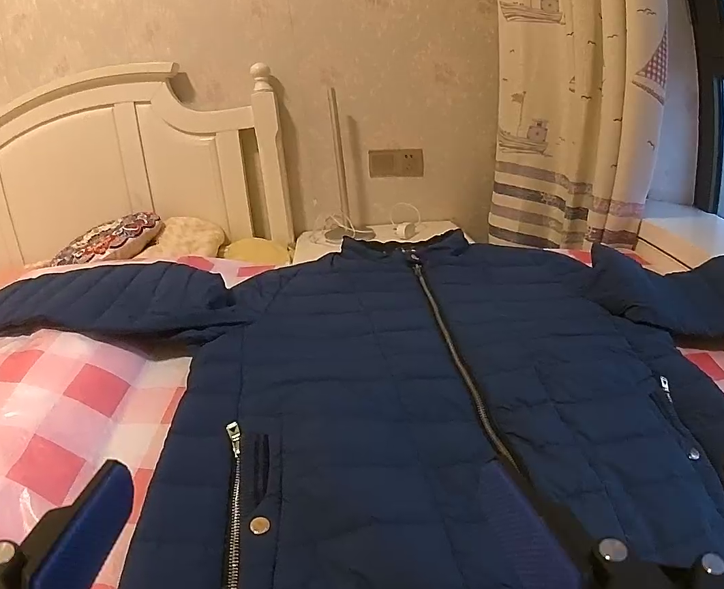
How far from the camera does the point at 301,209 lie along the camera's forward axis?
1.356 meters

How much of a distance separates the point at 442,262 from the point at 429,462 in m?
0.375

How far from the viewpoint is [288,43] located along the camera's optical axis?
1136 millimetres

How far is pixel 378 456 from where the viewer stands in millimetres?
278

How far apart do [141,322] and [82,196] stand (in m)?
1.122

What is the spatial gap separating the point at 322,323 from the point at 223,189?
3.162ft

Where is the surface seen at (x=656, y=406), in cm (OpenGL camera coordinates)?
(27.0, -8.8, -30.2)

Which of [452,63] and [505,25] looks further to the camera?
[452,63]

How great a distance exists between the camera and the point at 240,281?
2.061 feet

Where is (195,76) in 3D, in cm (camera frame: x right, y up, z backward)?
(-49.8, 71.3, -114.3)

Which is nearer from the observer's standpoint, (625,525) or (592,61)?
(625,525)

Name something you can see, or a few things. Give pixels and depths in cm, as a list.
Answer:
- white headboard (91,169): 117.2 cm

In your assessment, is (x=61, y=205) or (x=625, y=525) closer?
(x=625, y=525)

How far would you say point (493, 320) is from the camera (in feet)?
1.489

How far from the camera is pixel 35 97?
101.0 cm

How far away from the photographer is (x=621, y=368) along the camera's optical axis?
34.9 cm

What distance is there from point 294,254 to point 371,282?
0.723 m

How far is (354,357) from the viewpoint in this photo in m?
0.399
